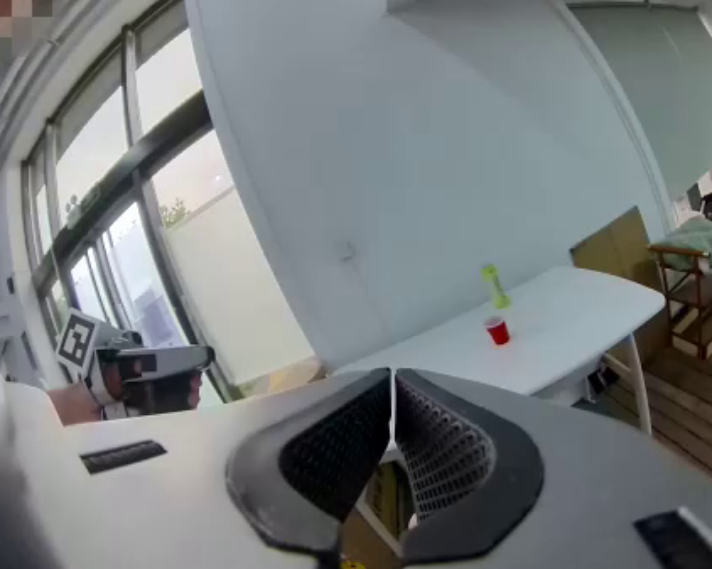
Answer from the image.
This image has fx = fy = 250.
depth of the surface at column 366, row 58 39.3 inches
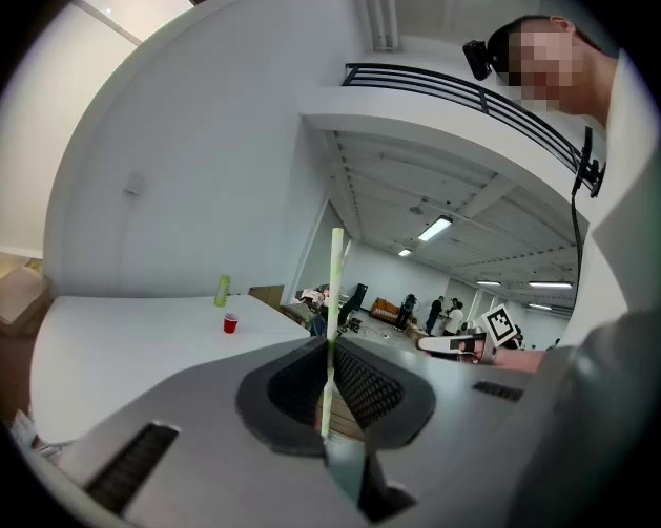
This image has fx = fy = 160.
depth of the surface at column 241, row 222 40.9 inches
